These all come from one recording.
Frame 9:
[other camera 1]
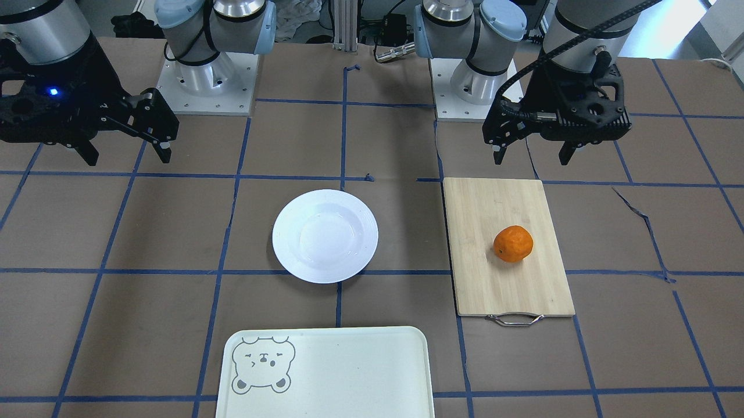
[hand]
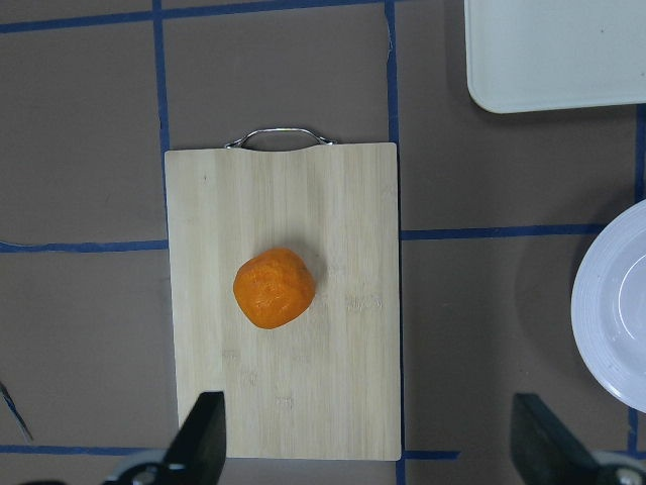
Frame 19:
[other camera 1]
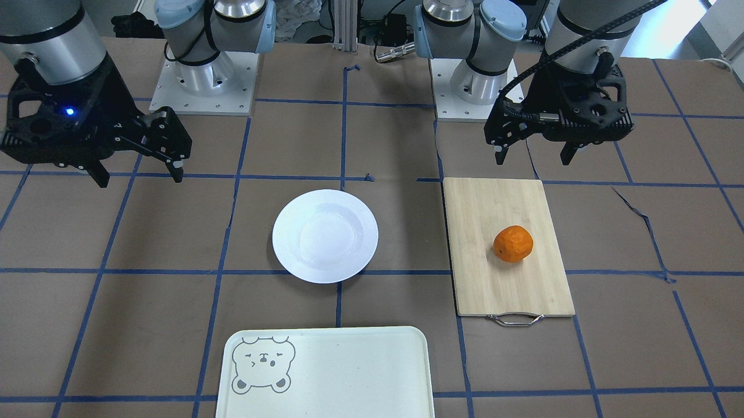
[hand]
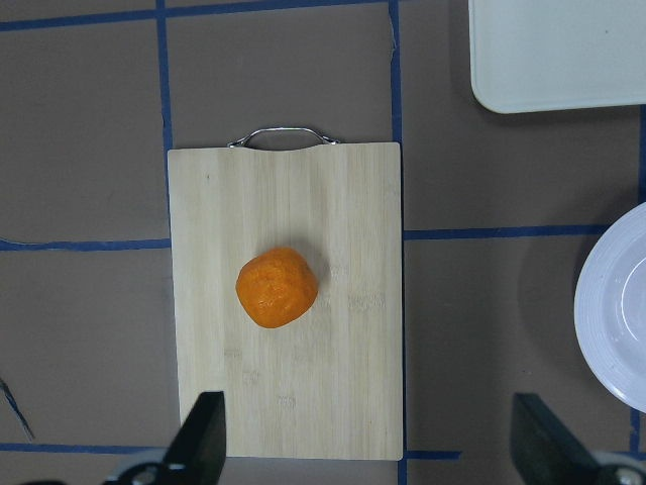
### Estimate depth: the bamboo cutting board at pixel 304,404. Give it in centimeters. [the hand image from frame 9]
Approximately 50.3 centimetres

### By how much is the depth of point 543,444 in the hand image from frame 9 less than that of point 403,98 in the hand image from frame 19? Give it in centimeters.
35.0 centimetres

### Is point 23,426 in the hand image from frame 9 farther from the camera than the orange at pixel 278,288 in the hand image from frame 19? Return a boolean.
True

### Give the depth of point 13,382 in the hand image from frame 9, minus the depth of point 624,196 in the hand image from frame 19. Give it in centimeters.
7.8 centimetres

